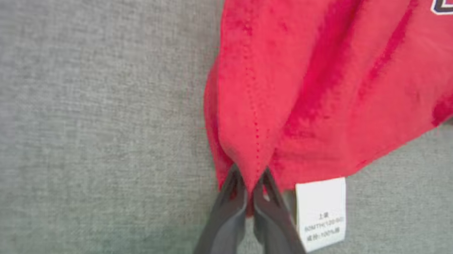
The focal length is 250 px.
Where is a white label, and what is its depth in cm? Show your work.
Pixel: (320, 195)
Edge pixels: (320, 181), (322, 247)
Apparent size = sqrt((322 - 320)^2 + (247 - 181)^2) = 66 px
Physical size: about 3.0 cm
Depth = focal length * physical size / apparent size = 250 * 3.0 / 66 = 11.4 cm
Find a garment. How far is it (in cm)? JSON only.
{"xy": [356, 60], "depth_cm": 12.4}
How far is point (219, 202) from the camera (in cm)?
8.1
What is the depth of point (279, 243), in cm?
6.9
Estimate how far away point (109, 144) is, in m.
0.090
